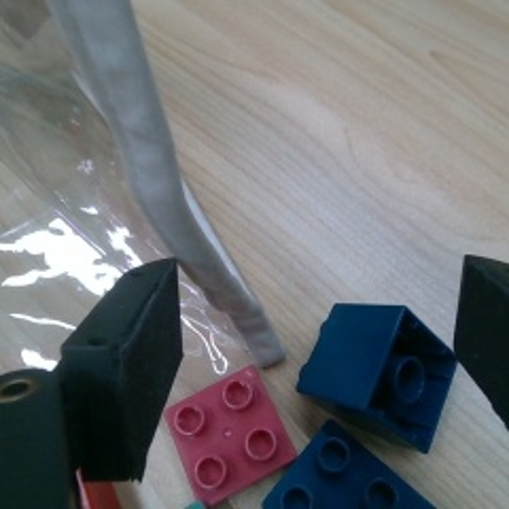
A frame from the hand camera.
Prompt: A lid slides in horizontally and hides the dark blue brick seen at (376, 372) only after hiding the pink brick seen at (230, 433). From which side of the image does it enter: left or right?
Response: left

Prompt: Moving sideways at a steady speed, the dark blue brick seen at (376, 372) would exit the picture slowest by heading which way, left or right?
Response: left

